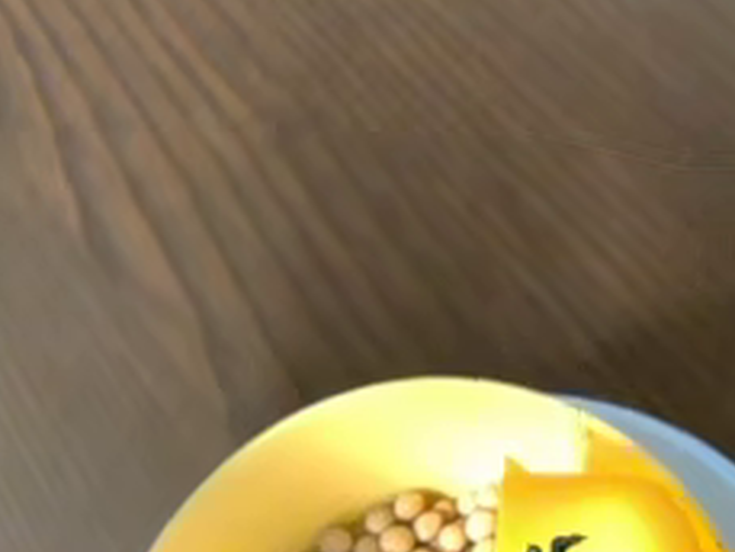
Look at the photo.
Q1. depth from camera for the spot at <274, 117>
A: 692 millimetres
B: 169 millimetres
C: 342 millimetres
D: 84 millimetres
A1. C

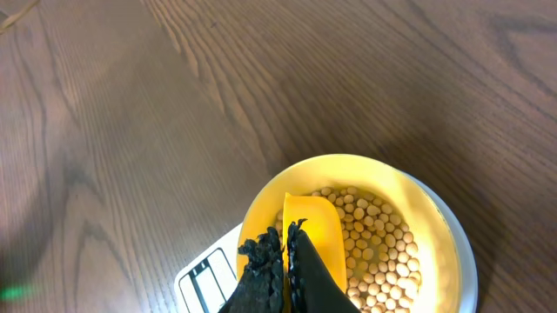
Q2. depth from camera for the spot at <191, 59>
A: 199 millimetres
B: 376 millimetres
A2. B

